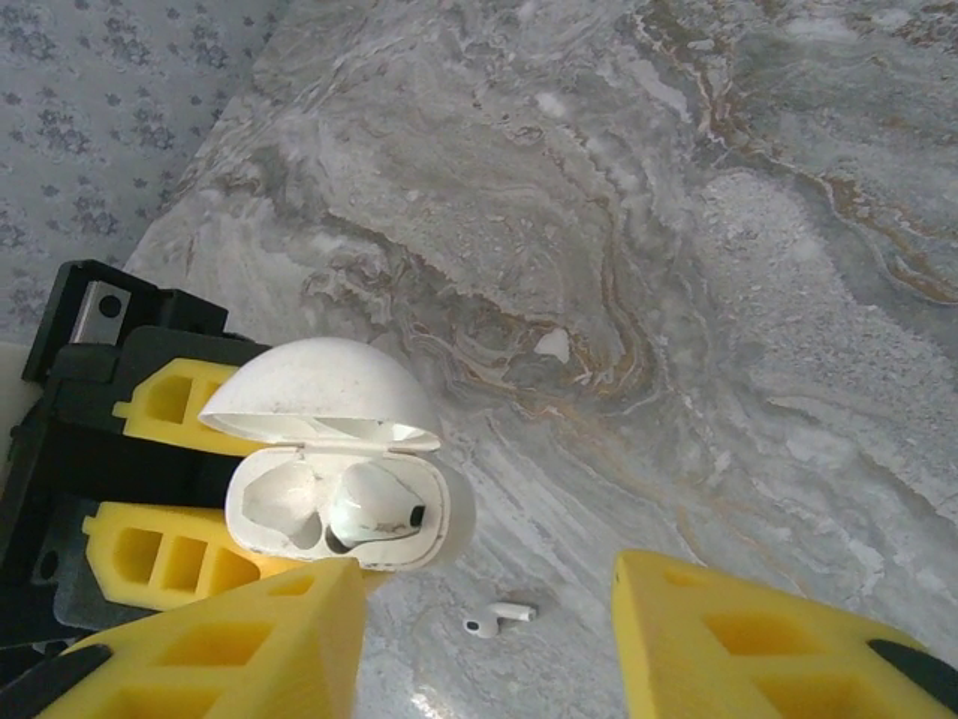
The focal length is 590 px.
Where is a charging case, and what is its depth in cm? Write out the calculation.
Pixel: (334, 405)
Edge pixels: (306, 340), (365, 566)
Size in pixels = √((365 - 306)² + (566 - 340)²) = 234 px
True size ≈ 4.1 cm
Depth = focal length · true size / size in pixels = 590 · 4.1 / 234 = 10.3 cm
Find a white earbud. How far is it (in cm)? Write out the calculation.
Pixel: (374, 508)
Edge pixels: (329, 513), (412, 493)
Size in pixels = √((412 - 329)² + (513 - 493)²) = 85 px
True size ≈ 1.5 cm
Depth = focal length · true size / size in pixels = 590 · 1.5 / 85 = 10.4 cm
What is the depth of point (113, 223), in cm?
63.3
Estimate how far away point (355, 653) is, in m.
0.09
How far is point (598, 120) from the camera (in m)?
0.36
